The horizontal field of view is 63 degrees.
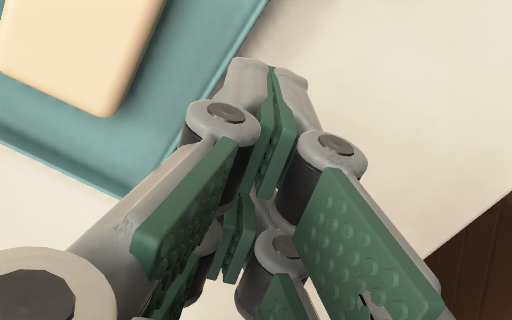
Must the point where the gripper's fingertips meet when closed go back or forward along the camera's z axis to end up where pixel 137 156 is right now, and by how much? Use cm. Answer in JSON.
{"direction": "forward", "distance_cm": 10.7}

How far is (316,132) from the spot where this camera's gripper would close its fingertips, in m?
0.040

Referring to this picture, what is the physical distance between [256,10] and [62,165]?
132 mm

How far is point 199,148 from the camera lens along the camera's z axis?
0.072m

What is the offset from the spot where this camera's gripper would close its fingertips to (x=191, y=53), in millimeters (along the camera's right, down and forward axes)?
(-29, -52, 78)

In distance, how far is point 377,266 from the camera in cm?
6.5

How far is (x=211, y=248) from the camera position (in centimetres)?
9.6

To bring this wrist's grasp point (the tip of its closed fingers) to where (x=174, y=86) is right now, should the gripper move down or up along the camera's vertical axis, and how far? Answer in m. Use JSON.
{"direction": "up", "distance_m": 0.037}

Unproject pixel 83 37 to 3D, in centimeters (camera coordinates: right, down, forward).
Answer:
(-7.5, -5.3, 18.0)

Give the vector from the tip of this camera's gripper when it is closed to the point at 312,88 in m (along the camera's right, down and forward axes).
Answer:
(0.033, -0.037, 0.091)

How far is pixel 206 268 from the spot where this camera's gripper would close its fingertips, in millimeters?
41

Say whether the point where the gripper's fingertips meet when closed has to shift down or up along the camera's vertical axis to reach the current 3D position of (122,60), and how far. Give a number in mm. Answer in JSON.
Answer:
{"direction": "up", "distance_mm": 43}

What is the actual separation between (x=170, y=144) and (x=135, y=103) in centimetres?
2.8

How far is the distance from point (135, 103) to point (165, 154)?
31mm

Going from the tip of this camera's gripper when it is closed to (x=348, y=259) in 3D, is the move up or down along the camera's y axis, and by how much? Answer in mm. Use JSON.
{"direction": "down", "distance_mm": 18}

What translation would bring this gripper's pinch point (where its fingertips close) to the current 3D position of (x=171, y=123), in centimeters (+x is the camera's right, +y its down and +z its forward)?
(-4.3, -1.8, 9.7)

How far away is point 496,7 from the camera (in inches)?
7.93

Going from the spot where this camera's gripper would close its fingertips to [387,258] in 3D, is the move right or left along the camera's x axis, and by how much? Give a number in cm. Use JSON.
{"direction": "right", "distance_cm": 2.3}

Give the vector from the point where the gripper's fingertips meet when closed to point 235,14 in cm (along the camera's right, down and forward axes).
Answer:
(-0.7, -6.8, 6.9)

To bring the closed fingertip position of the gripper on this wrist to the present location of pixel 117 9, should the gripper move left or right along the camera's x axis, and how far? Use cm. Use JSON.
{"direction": "left", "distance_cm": 5.5}
